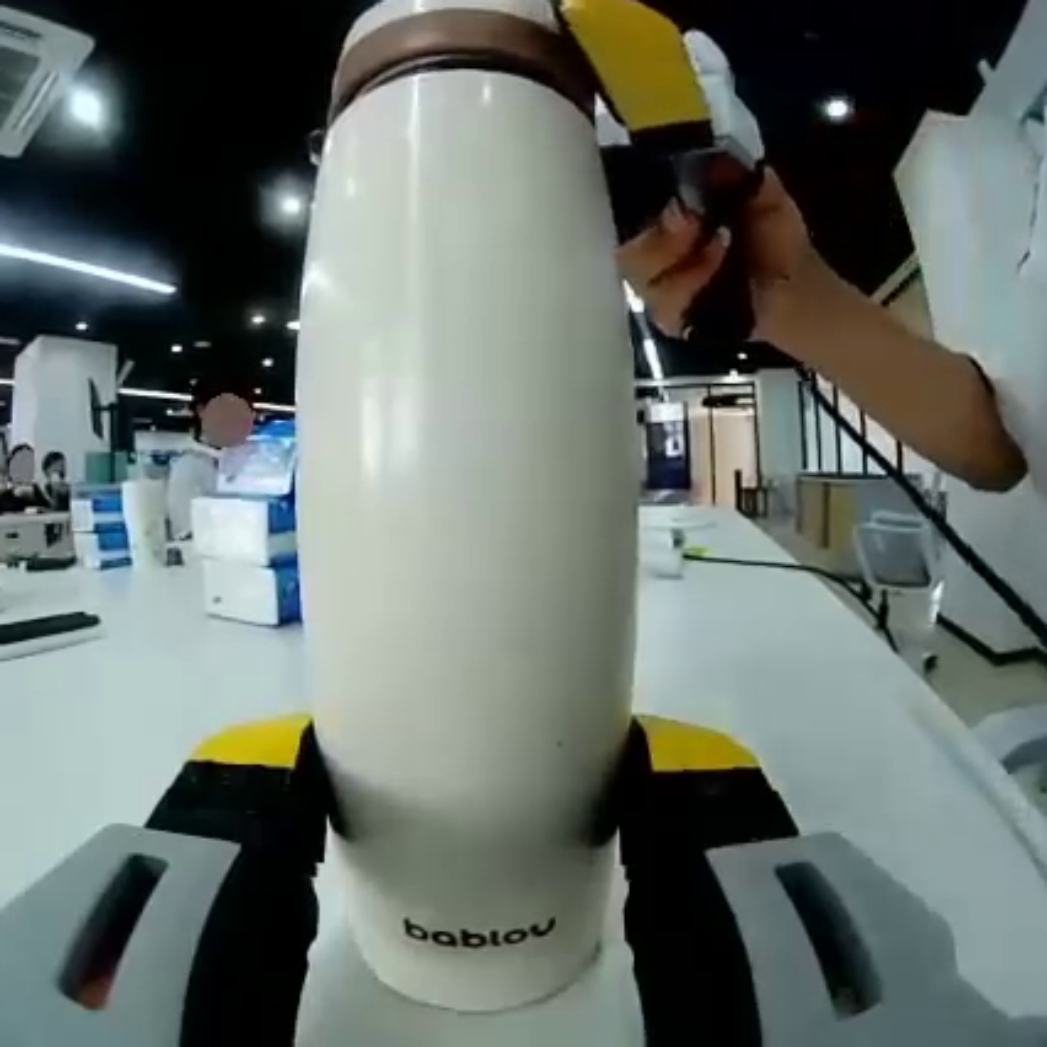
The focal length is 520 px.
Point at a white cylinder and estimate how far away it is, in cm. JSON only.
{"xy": [465, 362], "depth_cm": 7.1}
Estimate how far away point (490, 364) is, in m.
0.071
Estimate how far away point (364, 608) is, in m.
0.073
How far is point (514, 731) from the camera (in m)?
0.071
